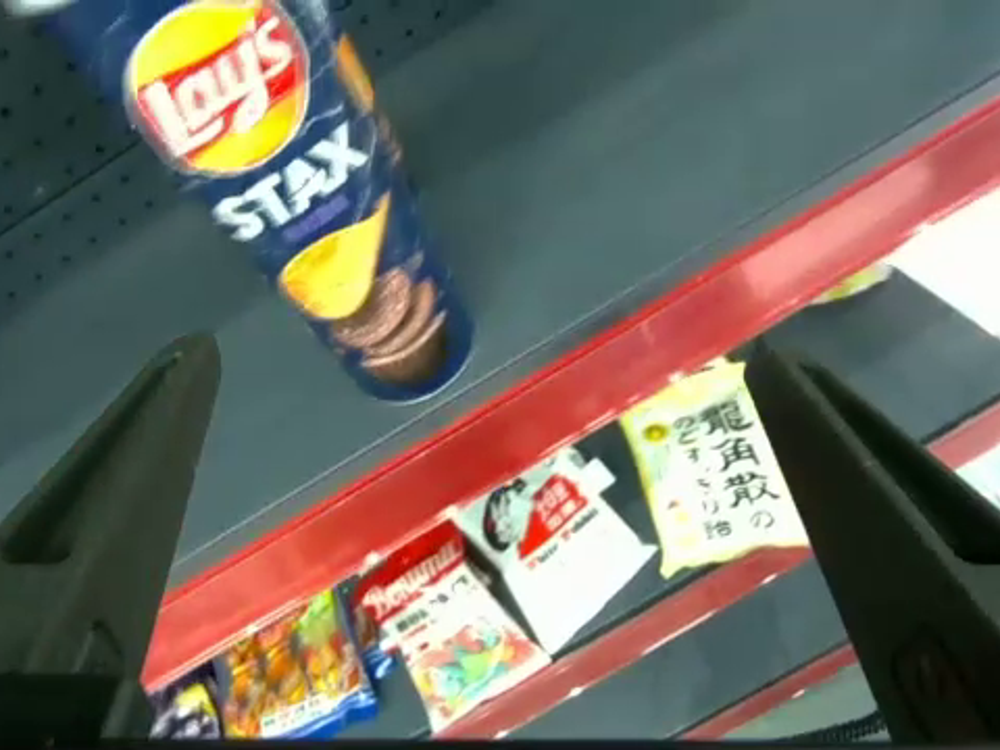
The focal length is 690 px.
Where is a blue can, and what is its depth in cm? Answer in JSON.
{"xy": [236, 76], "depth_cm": 18.6}
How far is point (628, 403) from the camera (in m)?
0.318
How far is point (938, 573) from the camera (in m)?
0.081
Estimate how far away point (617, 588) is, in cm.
63.7
